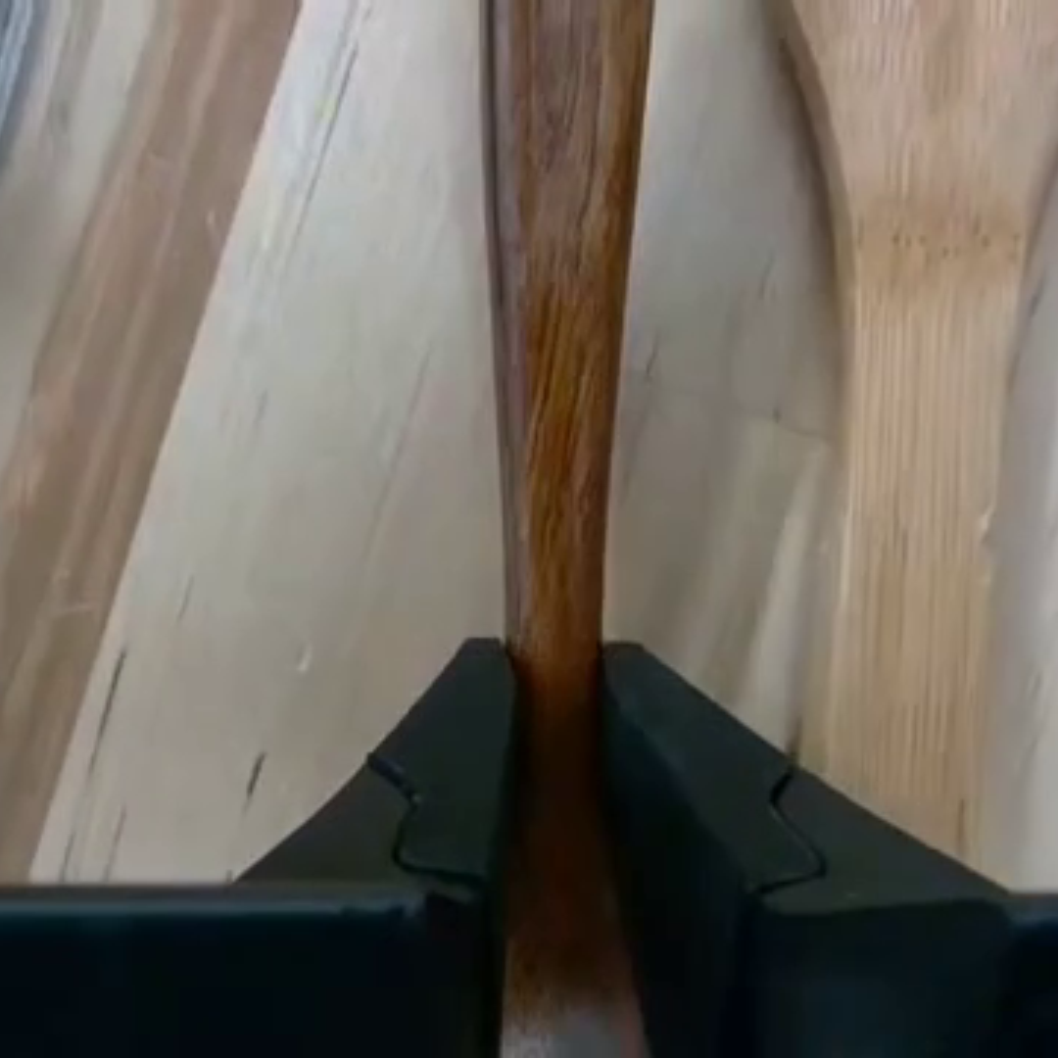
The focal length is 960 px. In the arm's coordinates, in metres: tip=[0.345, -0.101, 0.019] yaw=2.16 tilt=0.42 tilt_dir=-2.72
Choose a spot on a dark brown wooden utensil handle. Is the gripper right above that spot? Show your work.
Dark brown wooden utensil handle: at (562, 324)
Where the gripper would land: (550, 702)
Gap right in the picture ≈ -0.001 m
Gap up in the picture ≈ 0.040 m
Picture right, in the arm's axes = (cos(yaw), sin(yaw)) = (cos(2.16), sin(2.16)) = (-0.556, 0.831)
Picture up, in the arm's axes = (-sin(yaw), cos(yaw)) = (-0.831, -0.556)
Move = gap right × picture right + gap up × picture up = -0.001 × (-0.556, 0.831) + 0.040 × (-0.831, -0.556) = (-0.033, -0.023) m
Goal = tip + move = (0.345, -0.101) + (-0.033, -0.023) = (0.312, -0.124) m
Length of the move = √((-0.033)² + (-0.023)²) = 0.040 m
Lined up (within 0.02 m)? 0.040 ≥ 0.02, so no
